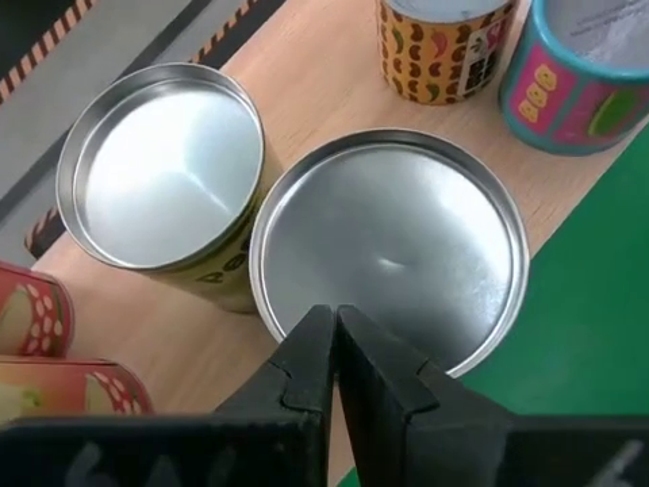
<question>Estimate depth: the teal-rimmed can near (x=595, y=73). Give it in inches. Leave out the unit.</question>
<answer>6.4</answer>
<question>Depth-wise, point (x=376, y=390) or point (x=606, y=241): which comes first?</question>
<answer>point (x=376, y=390)</answer>
<question>Could you estimate how far point (x=444, y=283) is from the camera (inches)? Leave out the unit.</question>
<answer>4.9</answer>
<question>Could you tell me how far apart the green-labelled can near (x=388, y=250) and the teal-rimmed can near (x=595, y=73) really are (inches)? Leave out the unit.</question>
<answer>4.1</answer>
<question>Give me the depth of the green-labelled can near (x=388, y=250). Give it in inches. Leave out the unit.</question>
<answer>5.1</answer>
<question>Could you check if point (x=394, y=34) is closer to the camera than 3.9 inches? Answer yes or no.</question>
<answer>no</answer>
<question>From the camera, how far is point (x=373, y=115) (inches)? Leave out the unit.</question>
<answer>9.1</answer>
<question>Report the point-to-point distance between point (x=394, y=34) and point (x=376, y=390). Give it in inches. Leave out the unit.</question>
<answer>6.7</answer>
